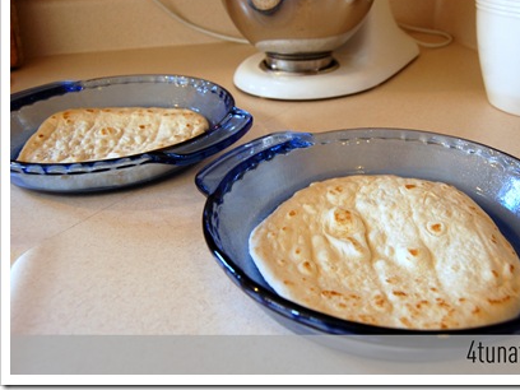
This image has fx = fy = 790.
camera range to the stand mixer:
90.6 cm.
the mixer base depth (from camera):
97.6 cm.
the spot at pixel 157,242 vs the spot at pixel 43,45 nearer camera:
The spot at pixel 157,242.
depth reading for the spot at pixel 501,96:
85.8 cm.
estimated depth of the spot at pixel 413,265:
61.0 cm.
3D dist the spot at pixel 43,45 to the mixer base seen at 351,59:
45.2 cm.
